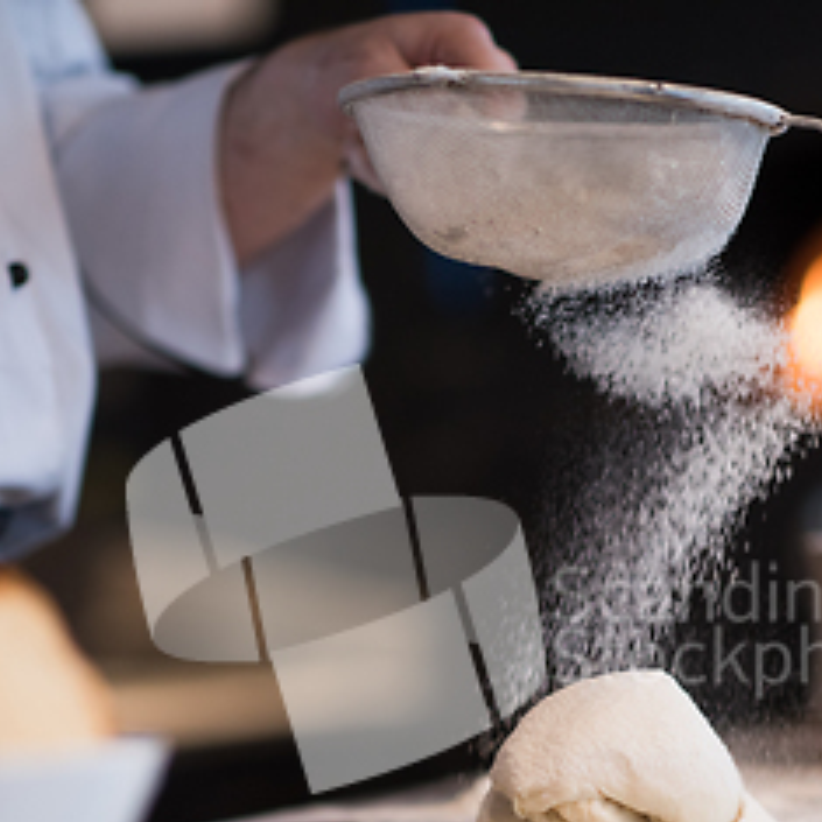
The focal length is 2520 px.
Is the gap between the camera and the metal sieve smaller than 8 feet?

yes

Between point x=271, y=306 and the pizza dough ball, which is further from where the shot was taken?

point x=271, y=306

In this picture, how far from the camera is point x=627, y=383?

4.3 feet

Quick one: depth of point x=680, y=813?

3.9 feet

Tell me how far into the scene point x=610, y=624 sits, measured from the camera.

4.3 feet

